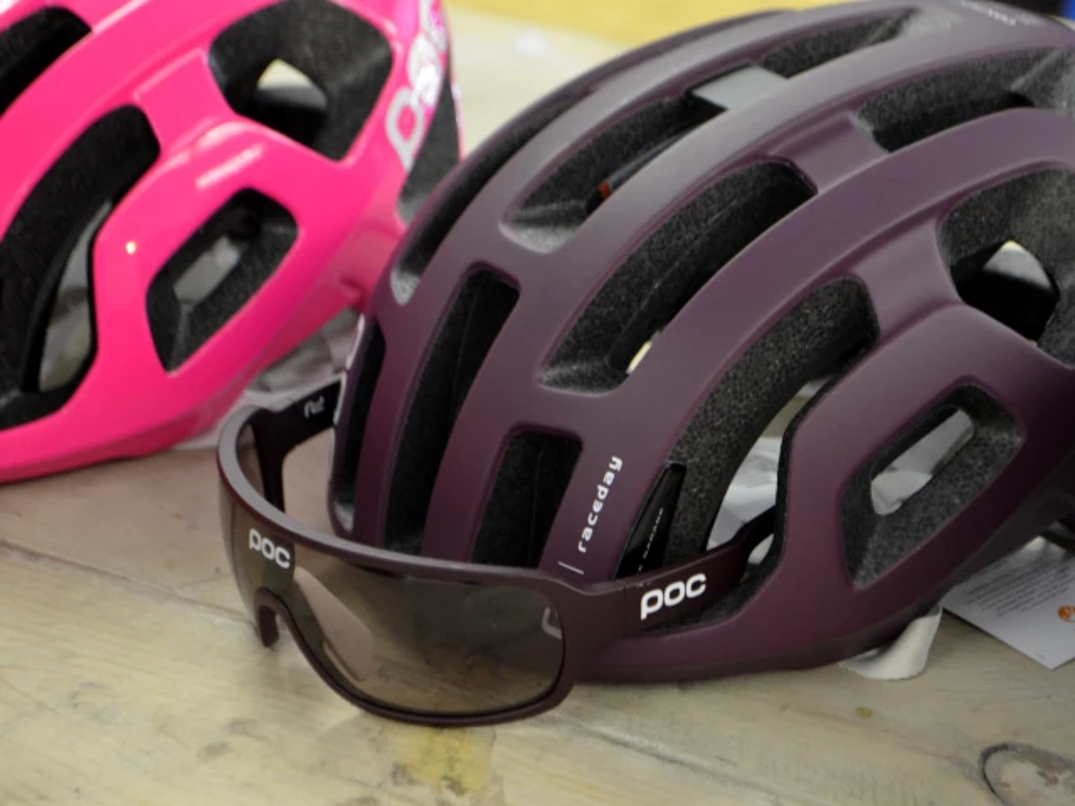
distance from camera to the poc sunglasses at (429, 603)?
0.686m.

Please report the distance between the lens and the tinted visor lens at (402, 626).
0.701m.

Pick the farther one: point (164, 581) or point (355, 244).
Point (355, 244).

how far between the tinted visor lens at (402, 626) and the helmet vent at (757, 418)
0.129m.

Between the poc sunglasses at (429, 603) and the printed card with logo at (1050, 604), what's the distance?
0.211m.

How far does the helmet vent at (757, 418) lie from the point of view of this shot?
0.692m.

